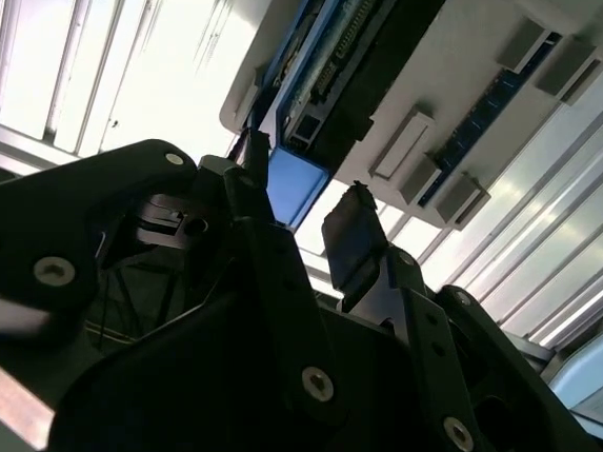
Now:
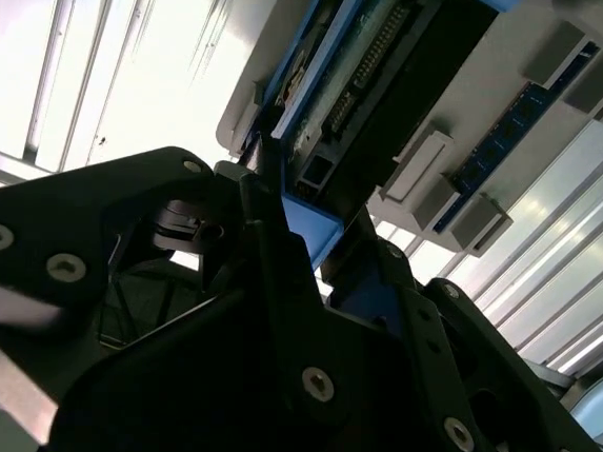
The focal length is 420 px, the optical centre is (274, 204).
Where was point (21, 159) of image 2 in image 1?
[41, 140]
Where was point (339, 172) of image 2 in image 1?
[325, 128]
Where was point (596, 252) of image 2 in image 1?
[567, 231]
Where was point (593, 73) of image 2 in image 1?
[559, 60]
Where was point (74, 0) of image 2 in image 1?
out of view
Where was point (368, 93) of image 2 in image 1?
[348, 61]
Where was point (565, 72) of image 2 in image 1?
[532, 58]
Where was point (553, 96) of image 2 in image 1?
[522, 79]
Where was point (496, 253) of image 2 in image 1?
[477, 228]
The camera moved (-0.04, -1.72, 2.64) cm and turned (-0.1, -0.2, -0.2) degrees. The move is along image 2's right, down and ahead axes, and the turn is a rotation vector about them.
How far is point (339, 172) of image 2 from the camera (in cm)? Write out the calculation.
In image 1: (325, 128)
Lens distortion: small
With the camera's turn undone = (325, 128) rotated by (0.1, 0.2, 0.2) degrees = (327, 127)
Shift in y = 127 - 172 = -45 px
Pixels from centre = 127 - 204 = -77 px
Depth = (focal length * move down - pixels from centre * move ahead) / shift = (420 * (-1.72) - (-77) * 2.64) / (-45) = (-722.4 - (-203.28)) / (-45) = -519.12 / (-45) = 11.5 cm
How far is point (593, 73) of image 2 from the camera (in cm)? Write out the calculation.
In image 1: (559, 60)
Lens distortion: small
With the camera's turn undone = (559, 60) rotated by (0.1, 0.2, 0.2) degrees = (562, 60)
Shift in x = 562 - 593 = -31 px
Pixels from centre = 562 - 274 = 288 px
Depth = (focal length * move right - pixels from centre * move ahead) / shift = (420 * (-0.04) - 288 * 2.64) / (-31) = (-16.8 - 760.32) / (-31) = -777.12 / (-31) = 25.1 cm
